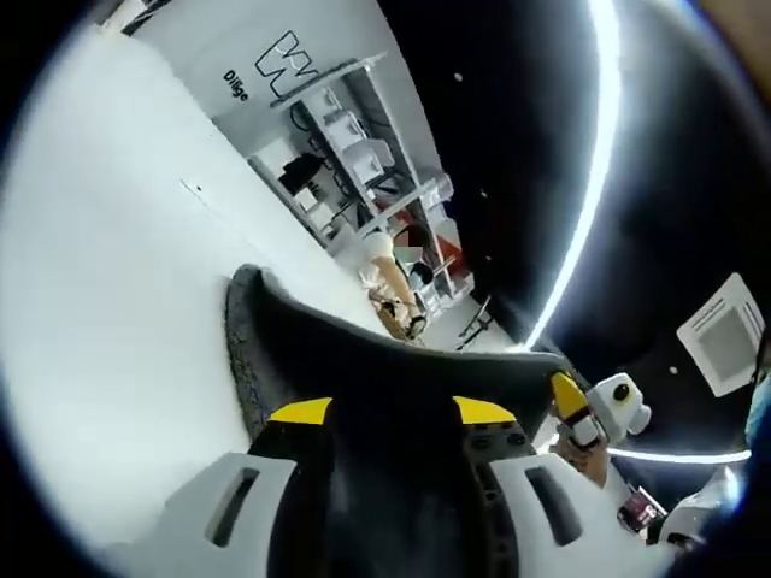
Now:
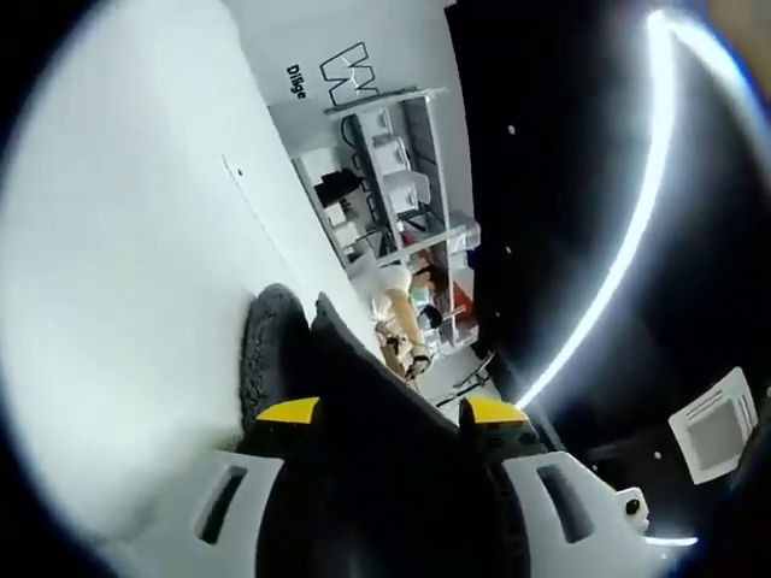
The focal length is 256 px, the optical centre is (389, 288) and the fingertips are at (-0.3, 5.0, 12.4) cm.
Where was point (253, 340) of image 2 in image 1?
[238, 327]
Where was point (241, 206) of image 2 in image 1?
[209, 218]
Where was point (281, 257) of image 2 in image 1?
[254, 250]
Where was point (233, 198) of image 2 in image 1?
[199, 211]
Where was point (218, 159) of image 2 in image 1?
[177, 183]
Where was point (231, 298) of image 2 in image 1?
[214, 299]
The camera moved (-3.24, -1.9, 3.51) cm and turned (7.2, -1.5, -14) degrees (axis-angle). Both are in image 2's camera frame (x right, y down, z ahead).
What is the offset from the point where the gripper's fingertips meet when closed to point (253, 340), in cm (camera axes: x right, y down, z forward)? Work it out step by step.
Same point in image 1: (238, 327)
Lens distortion: too large to triangulate
Depth by eye ≈ 13.6 cm
Right of the camera ≈ -8.2 cm
Down from the camera ≈ 3.1 cm
Offset = (right, down, depth) - fingertips = (-8.2, 3.1, 13.6) - (-0.3, 5.0, 12.4) = (-7.9, -1.9, 1.2) cm
Would the fingertips close on that exact spot? no
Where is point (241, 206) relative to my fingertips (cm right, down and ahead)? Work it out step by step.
Same point in image 1: (209, 218)
Lens distortion: too large to triangulate
Depth by eye ≈ 21.1 cm
Right of the camera ≈ -14.5 cm
Down from the camera ≈ -8.1 cm
Offset = (right, down, depth) - fingertips = (-14.5, -8.1, 21.1) - (-0.3, 5.0, 12.4) = (-14.2, -13.1, 8.7) cm
Would the fingertips close on that exact spot? no
